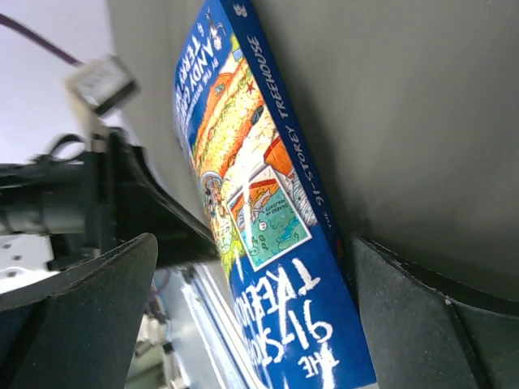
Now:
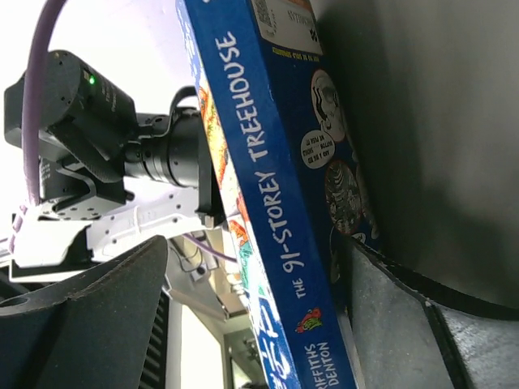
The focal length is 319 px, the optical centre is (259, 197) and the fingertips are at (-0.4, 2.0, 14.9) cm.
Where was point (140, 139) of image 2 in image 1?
[2, 190]
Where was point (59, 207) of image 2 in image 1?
out of view
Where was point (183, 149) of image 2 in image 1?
[61, 192]
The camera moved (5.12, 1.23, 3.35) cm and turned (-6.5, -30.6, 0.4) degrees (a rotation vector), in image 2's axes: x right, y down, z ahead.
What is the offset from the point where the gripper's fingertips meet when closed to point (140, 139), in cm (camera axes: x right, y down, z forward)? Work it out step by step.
Match in image 1: (2, 190)
Lens distortion: small
Without the rotation = (2, 190) rotated by (6.5, 30.6, -0.4) degrees = (212, 159)
Parallax in x = 212 - 140 = 72 px
Pixels from centre = 212 - 259 = -47 px
Depth = (focal length * move right - pixels from centre * move ahead) / parallax = (319 * 5.12 - (-47) * 3.35) / 72 = (1633.28 - (-157.45)) / 72 = 1790.73 / 72 = 24.9 cm
Right of the camera = (x - centre x) * depth / focal length = (140 - 259) * 24.9 / 319 = -9.3 cm
Down from the camera = (y - centre y) * depth / focal length = (139 - 197) * 24.9 / 319 = -4.5 cm
Offset = (right, down, depth) - fingertips = (-9.3, -4.5, 24.9) - (-0.4, 2.0, 14.9) = (-8.9, -6.5, 10.0) cm
Is that point where the fingertips would close? no
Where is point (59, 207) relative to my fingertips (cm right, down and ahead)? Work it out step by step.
Match in image 1: out of view, so can't triangulate
Depth: about 27.2 cm
Right of the camera: about -17.3 cm
Down from the camera: about 0.9 cm
Offset = (right, down, depth) - fingertips = (-17.3, 0.9, 27.2) - (-0.4, 2.0, 14.9) = (-16.9, -1.1, 12.3) cm
Is that point where the fingertips would close? no
